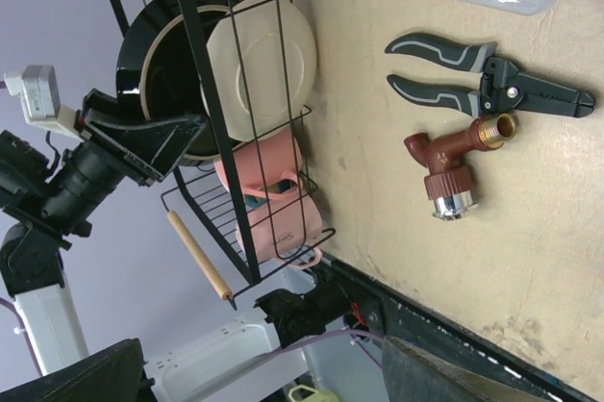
how far to the plate at <267, 101> from the fingertips
A) 36cm
B) 53cm
C) 17cm
D) 25cm

A

